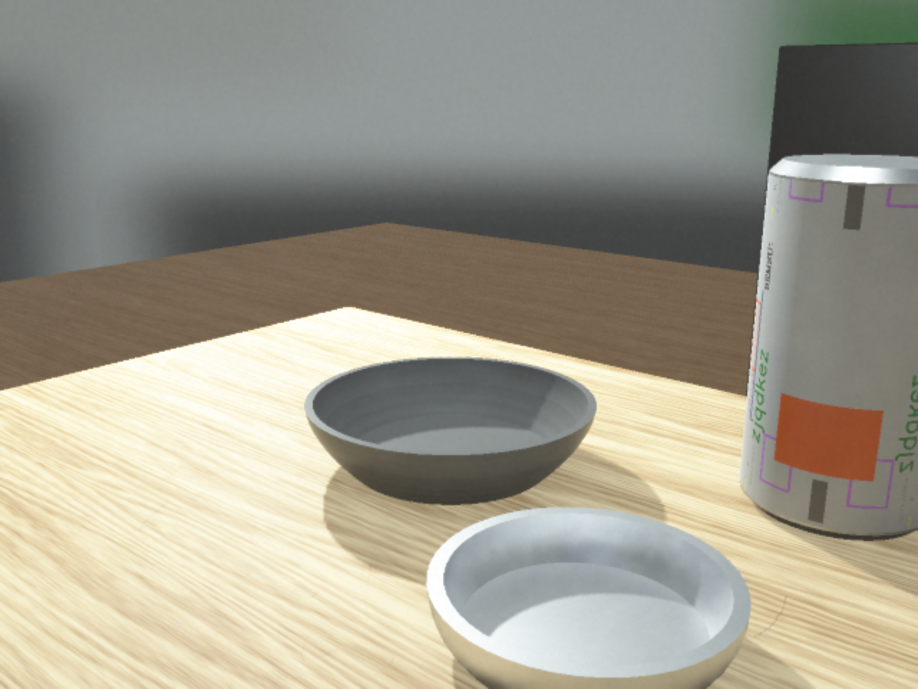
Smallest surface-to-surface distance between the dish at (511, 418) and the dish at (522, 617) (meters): 0.029 metres
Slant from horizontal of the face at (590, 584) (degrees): 0 degrees
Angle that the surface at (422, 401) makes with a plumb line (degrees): 39 degrees
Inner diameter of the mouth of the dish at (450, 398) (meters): 0.108 metres
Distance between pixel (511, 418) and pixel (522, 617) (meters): 0.151 metres
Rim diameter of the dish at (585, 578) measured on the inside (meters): 0.076 metres
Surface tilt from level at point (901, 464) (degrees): 90 degrees
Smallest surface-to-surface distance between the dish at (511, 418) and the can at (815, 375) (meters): 0.054 metres
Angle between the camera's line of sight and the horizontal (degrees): 16 degrees
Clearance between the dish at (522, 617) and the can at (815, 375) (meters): 0.058 metres
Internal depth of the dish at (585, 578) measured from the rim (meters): 0.014 metres
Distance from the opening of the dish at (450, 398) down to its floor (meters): 0.023 metres
